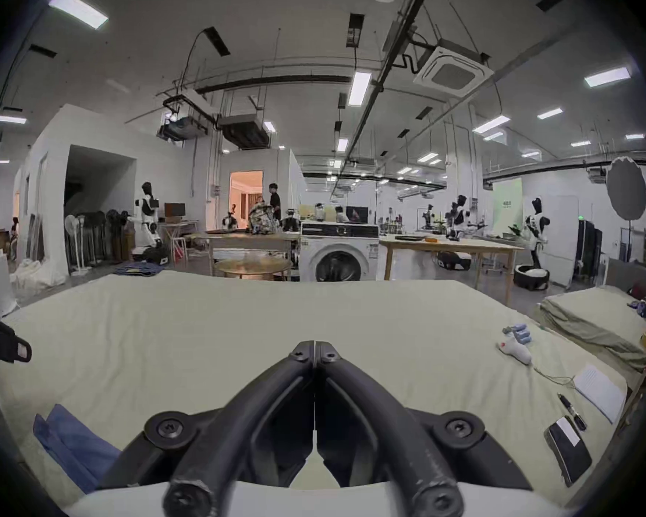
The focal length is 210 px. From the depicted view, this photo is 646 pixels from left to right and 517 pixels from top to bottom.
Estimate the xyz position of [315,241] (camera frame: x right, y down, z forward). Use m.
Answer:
(-0.057, -0.126, 1.517)

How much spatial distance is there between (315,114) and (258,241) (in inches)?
310.01

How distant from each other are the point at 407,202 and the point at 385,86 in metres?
4.40

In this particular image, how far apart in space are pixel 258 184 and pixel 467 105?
7.80m

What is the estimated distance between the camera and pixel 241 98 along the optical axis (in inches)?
216.01

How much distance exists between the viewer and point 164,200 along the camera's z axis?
4439 millimetres

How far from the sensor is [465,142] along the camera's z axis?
16.705ft

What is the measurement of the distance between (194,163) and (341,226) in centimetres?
601.1

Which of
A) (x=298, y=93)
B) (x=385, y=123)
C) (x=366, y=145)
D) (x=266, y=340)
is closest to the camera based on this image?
(x=266, y=340)

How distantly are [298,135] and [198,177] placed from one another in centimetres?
514.3

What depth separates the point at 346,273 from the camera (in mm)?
1617

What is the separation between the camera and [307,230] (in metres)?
1.51

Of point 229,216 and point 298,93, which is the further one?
point 298,93

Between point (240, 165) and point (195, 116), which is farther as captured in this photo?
point (240, 165)

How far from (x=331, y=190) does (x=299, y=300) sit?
26.627ft

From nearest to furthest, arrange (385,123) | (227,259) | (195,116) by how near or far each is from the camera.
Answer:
(227,259) < (195,116) < (385,123)

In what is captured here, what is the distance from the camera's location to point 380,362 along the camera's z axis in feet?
1.46

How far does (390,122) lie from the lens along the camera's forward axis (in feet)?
24.10

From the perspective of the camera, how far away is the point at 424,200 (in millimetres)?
7524

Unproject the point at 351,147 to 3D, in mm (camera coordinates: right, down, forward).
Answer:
(1094, -4110, 7024)

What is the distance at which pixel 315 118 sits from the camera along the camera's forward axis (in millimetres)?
7415

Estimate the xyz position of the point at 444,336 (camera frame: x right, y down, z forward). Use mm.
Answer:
(367, 234, 535)

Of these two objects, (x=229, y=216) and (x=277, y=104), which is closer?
(x=229, y=216)
